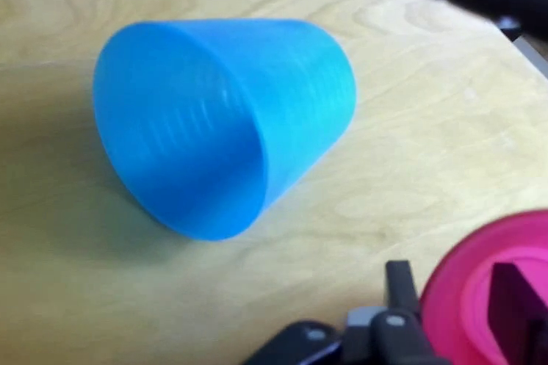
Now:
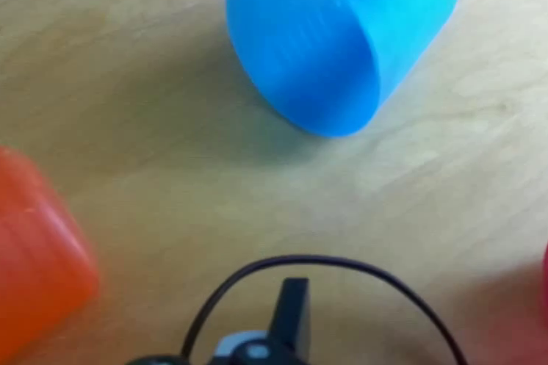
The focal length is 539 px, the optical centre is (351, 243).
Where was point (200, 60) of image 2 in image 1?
[48, 125]
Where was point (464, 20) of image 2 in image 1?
[351, 143]
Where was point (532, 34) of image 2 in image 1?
[414, 168]
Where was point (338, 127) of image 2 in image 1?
[206, 229]
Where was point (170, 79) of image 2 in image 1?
[2, 139]
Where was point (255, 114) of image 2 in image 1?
[106, 199]
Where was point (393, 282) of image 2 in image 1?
out of view
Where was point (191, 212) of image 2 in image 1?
out of view
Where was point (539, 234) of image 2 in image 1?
out of view
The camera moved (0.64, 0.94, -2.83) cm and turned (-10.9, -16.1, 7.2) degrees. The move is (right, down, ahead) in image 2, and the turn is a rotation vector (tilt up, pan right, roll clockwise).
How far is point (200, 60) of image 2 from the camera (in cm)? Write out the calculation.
Match in image 1: (48, 125)
Lens distortion: small
Without the rotation = (48, 125) rotated by (10.9, 16.1, -7.2) degrees = (197, 60)
Shift in x = 197 - 200 = -3 px, too small to triangulate
Estimated depth ≈ 25.6 cm
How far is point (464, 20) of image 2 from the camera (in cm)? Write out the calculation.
Match in image 1: (351, 143)
Lens distortion: small
Without the rotation = (351, 143) rotated by (10.9, 16.1, -7.2) degrees = (490, 16)
Shift in x = 490 - 464 = 26 px
Pixels from centre = 490 - 351 = 139 px
Depth = (focal length × move right - pixels from centre × move ahead) / shift = (539 × 0.64 - 139 × (-2.83)) / 26 = (344.96 - (-393.37)) / 26 = 738.33 / 26 = 28.4 cm
